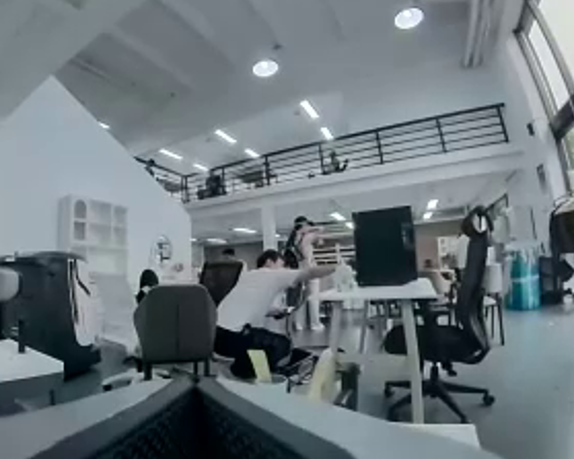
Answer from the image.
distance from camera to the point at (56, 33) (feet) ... 4
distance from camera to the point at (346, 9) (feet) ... 17
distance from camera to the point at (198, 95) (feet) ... 23
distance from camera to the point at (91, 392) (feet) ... 6
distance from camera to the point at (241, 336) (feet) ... 6
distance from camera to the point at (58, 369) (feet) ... 3
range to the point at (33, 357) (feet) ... 3
